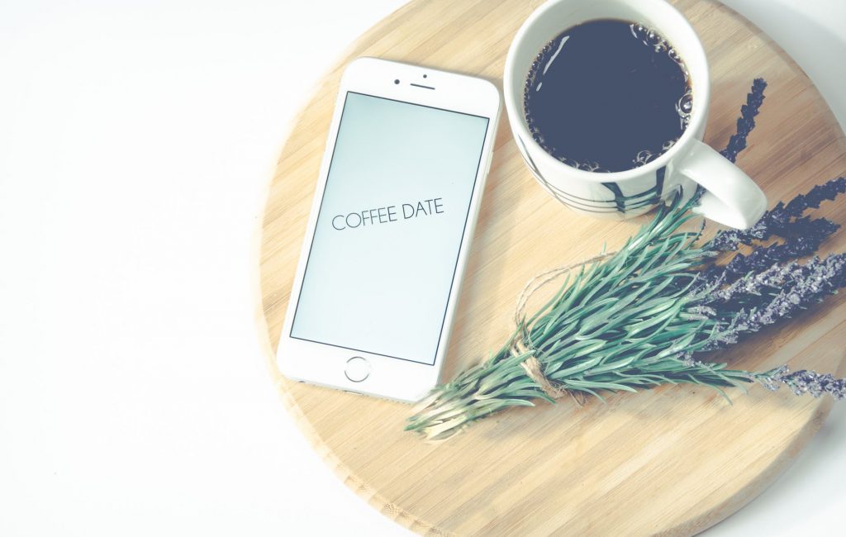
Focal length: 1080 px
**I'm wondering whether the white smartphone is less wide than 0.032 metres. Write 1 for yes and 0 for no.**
0

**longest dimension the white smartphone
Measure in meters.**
0.143 metres

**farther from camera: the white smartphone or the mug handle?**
The white smartphone

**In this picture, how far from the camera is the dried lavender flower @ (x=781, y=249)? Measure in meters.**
0.431 metres

